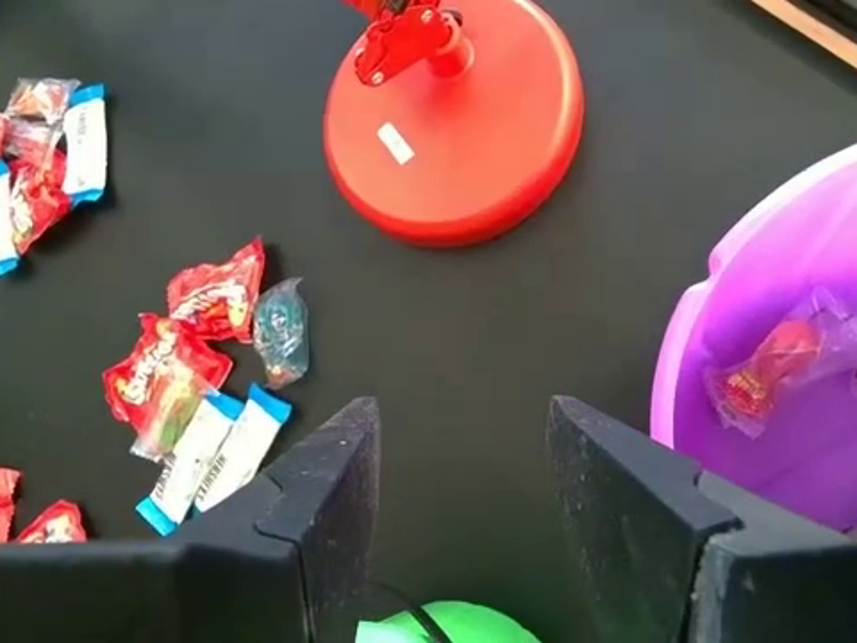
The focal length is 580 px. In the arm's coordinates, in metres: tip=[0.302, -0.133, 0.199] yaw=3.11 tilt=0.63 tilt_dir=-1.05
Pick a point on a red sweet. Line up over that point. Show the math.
Red sweet: pixel (215, 292)
Spot straight below the gripper: (583, 423)
Error right in the picture ≈ -0.214 m
Error up in the picture ≈ 0.078 m
Picture right, in the arm's axes = (cos(yaw), sin(yaw)) = (cos(3.11), sin(3.11)) = (-1.000, 0.032)
Picture up, in the arm's axes = (-sin(yaw), cos(yaw)) = (-0.032, -1.000)
Move = error right * picture right + error up * picture up = -0.214 * (-1.000, 0.032) + 0.078 * (-0.032, -1.000) = (0.212, -0.085) m
Goal = tip + move = (0.302, -0.133) + (0.212, -0.085) = (0.514, -0.218) m
Distance to move = sqrt(0.212^2 + (-0.085)^2) = 0.228 m
Already lined up (within 0.02 m)? 0.228 >= 0.02, so no
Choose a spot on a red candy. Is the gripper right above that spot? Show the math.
Red candy: pixel (56, 527)
Spot straight below the gripper: (583, 423)
Error right in the picture ≈ -0.349 m
Error up in the picture ≈ -0.073 m
Picture right, in the arm's axes = (cos(yaw), sin(yaw)) = (cos(3.11), sin(3.11)) = (-1.000, 0.032)
Picture up, in the arm's axes = (-sin(yaw), cos(yaw)) = (-0.032, -1.000)
Move = error right * picture right + error up * picture up = -0.349 * (-1.000, 0.032) + (-0.073) * (-0.032, -1.000) = (0.351, 0.062) m
Goal = tip + move = (0.302, -0.133) + (0.351, 0.062) = (0.653, -0.071) m
Distance to move = sqrt(0.351^2 + 0.062^2) = 0.356 m
Lined up (within 0.02 m)? 0.356 >= 0.02, so no
